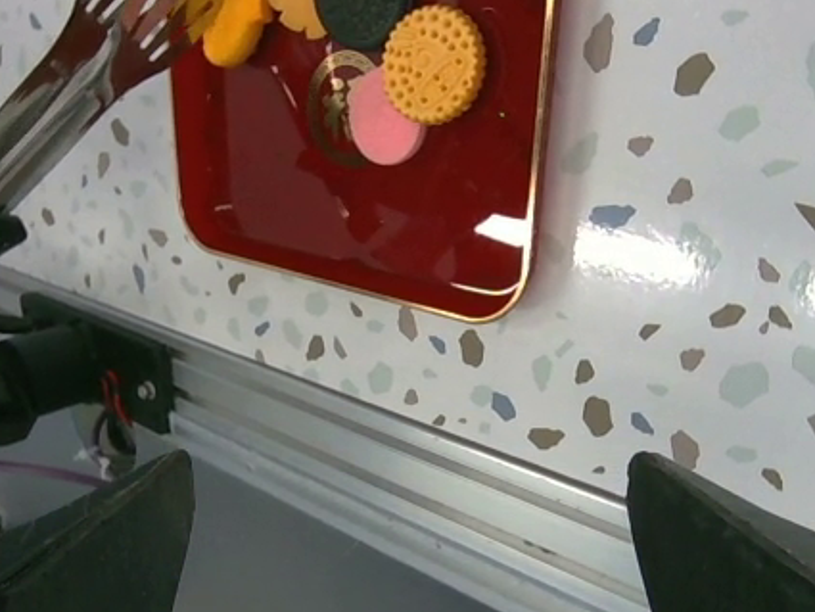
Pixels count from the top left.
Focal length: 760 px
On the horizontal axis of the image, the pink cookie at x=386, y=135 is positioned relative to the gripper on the left.
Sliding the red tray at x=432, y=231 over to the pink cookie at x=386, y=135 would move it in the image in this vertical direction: up.
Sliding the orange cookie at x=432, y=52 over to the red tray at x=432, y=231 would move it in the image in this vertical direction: down.
